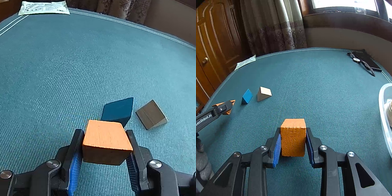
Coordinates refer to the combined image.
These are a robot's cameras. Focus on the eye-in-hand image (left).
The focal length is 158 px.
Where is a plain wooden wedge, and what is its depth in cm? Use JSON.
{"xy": [151, 115], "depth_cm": 18.4}
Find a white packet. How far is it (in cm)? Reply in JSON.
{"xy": [44, 8], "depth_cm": 38.6}
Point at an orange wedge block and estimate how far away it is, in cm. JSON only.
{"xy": [106, 141], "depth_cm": 9.8}
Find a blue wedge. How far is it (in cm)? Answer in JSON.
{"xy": [118, 109], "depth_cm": 17.2}
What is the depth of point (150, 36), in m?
0.403
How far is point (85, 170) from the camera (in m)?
0.131
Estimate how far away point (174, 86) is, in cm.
25.9
